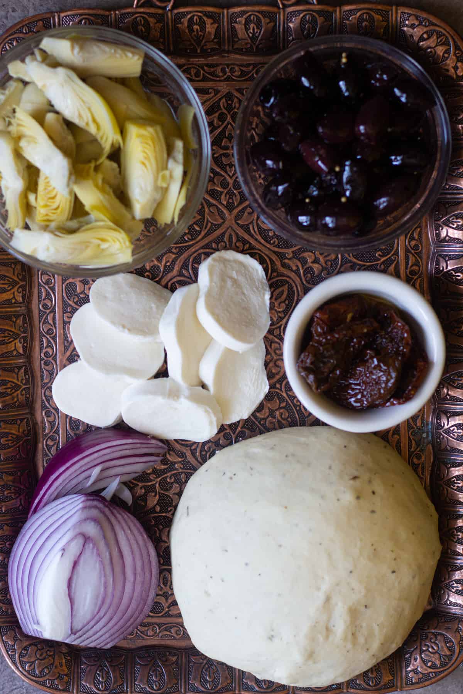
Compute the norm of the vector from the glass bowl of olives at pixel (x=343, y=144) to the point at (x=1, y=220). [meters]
Roughly 0.171 meters.
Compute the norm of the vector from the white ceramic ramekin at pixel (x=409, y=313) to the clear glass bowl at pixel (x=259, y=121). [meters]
Roughly 0.127 meters.
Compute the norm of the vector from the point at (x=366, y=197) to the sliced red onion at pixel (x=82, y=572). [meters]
Roughly 0.245 meters.
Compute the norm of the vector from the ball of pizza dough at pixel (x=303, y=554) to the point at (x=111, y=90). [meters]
Roughly 0.243 meters.
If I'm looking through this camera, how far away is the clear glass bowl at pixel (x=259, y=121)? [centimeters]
Roughly 40.4 centimeters.
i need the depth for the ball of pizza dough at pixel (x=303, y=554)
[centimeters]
Roughly 39.0 centimeters.
